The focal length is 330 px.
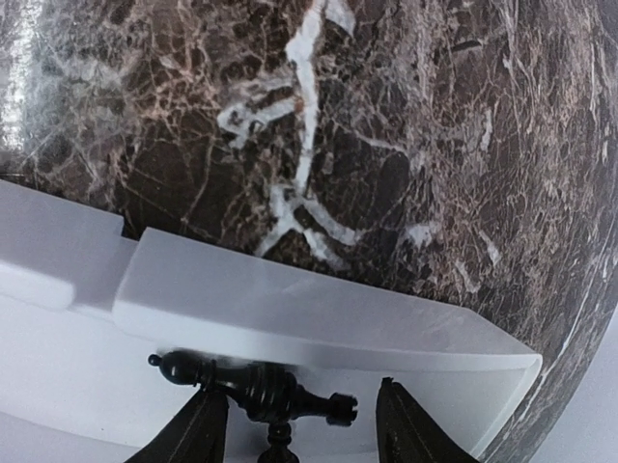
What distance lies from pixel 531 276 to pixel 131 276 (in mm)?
174

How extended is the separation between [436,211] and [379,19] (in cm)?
6.5

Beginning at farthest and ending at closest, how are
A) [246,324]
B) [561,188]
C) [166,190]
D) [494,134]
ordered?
[561,188] > [494,134] > [166,190] > [246,324]

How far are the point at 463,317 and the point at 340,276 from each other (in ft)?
0.16

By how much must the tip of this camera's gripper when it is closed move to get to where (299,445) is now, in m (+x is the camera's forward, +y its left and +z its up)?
(0.020, 0.000, -0.033)

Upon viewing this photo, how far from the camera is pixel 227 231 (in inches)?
3.38

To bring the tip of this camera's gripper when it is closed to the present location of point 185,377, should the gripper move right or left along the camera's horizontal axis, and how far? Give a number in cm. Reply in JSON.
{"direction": "left", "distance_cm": 3.1}

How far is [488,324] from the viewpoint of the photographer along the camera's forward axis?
107 millimetres

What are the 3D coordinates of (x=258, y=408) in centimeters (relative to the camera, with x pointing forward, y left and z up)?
(8.2, 1.1, -4.8)

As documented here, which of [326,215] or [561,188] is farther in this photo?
[561,188]

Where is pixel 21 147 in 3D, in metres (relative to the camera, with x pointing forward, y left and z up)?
(0.061, 0.071, 0.022)

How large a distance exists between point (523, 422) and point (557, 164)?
23.2cm

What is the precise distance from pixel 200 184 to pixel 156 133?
0.02 metres

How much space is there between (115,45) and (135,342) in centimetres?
7.9

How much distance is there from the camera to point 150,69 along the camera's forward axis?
0.07 meters

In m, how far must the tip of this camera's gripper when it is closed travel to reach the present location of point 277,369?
0.02

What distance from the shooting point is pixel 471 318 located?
4.27 inches

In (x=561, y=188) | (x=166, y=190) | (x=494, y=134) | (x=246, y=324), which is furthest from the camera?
(x=561, y=188)

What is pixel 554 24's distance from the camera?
0.341 ft

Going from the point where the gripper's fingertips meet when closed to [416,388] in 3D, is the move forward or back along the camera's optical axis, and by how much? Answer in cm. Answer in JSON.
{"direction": "forward", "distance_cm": 3.2}

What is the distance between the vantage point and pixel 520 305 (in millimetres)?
145

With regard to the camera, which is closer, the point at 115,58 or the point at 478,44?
the point at 115,58

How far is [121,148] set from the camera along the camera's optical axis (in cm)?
7.1

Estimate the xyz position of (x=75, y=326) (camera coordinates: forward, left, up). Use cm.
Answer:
(7.4, 6.2, -2.6)

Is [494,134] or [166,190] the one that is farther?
[494,134]

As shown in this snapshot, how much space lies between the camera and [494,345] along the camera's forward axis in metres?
0.09

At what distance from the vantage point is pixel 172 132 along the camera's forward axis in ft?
0.24
